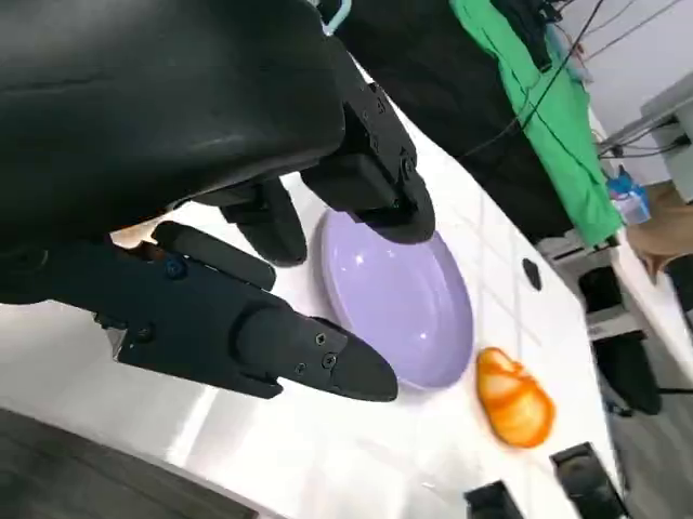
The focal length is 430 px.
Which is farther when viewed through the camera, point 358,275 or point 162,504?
point 162,504

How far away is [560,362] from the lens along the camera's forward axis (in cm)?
62.7

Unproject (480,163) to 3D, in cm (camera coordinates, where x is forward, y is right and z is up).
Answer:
(85.0, 25.5, 19.5)

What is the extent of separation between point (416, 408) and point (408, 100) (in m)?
0.58

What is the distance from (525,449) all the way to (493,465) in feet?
0.25

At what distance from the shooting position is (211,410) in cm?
23.6

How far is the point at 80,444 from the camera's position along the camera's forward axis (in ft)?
2.38

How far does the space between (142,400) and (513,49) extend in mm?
911

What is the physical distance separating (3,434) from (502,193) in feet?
3.21

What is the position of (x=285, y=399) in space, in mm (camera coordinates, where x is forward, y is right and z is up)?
(272, -43, -89)

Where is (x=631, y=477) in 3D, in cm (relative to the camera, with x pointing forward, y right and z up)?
(212.3, 140.9, -109.7)

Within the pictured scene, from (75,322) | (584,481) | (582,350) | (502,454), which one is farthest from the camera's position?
(582,350)

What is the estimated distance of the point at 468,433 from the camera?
0.40m

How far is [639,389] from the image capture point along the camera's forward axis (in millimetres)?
1638

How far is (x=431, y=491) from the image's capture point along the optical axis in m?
0.33

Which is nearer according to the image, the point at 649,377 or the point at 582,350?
the point at 582,350

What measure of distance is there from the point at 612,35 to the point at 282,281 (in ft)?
6.85

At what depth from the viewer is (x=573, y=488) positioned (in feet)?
0.77

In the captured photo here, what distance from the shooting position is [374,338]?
35.4 centimetres

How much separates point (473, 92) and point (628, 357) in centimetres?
149.2

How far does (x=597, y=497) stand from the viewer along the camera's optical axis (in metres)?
0.23

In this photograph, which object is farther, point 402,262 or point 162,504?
point 162,504

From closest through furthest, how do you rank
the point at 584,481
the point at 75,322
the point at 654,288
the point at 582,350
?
the point at 75,322 → the point at 584,481 → the point at 582,350 → the point at 654,288
